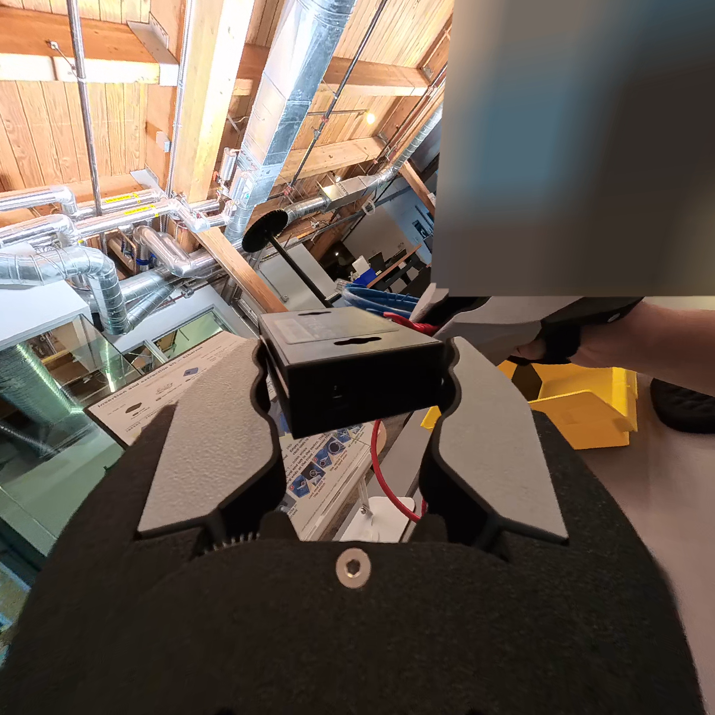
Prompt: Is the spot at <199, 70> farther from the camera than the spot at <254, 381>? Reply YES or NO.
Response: YES

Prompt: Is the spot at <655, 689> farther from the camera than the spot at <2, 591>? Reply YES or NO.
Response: NO

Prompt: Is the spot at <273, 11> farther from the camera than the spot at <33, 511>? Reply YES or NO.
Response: NO

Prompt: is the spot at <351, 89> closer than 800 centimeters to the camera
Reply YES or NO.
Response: YES

